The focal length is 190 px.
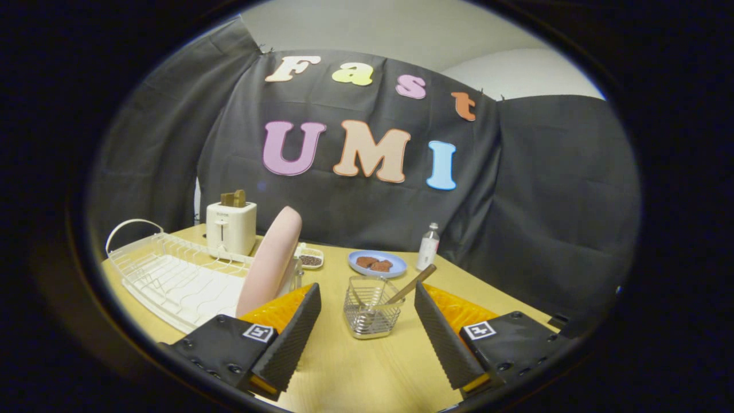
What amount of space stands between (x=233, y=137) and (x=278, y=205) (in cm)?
49.1

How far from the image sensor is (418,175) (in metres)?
0.988

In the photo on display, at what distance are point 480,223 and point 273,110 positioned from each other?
1.446 m

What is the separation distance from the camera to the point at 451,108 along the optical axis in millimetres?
999

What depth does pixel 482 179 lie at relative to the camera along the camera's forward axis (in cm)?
107.2

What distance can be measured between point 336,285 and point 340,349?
234mm

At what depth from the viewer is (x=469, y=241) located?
1.058m

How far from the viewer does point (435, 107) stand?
3.215ft

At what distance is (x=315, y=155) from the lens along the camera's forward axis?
84.5 cm

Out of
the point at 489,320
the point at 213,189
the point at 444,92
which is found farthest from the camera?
the point at 444,92

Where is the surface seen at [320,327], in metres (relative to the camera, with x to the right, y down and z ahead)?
(-0.089, 0.228, 0.264)

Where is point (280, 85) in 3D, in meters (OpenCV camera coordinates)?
(-0.516, -0.838, 0.718)

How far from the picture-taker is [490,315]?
0.078 meters

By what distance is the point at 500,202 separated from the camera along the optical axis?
102.0 cm

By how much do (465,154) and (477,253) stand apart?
29.65 inches

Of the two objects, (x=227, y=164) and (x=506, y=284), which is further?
(x=506, y=284)

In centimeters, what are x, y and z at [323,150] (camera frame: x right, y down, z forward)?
(-23.2, -35.7, 85.3)

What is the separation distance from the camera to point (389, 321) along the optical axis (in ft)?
0.854

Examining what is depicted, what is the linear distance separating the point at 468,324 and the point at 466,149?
123.8 centimetres

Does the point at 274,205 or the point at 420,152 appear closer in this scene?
the point at 274,205

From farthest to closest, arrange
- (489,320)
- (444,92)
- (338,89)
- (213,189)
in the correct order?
(444,92)
(338,89)
(213,189)
(489,320)

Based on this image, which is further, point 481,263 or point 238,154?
point 481,263

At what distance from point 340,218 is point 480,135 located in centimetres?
112.5
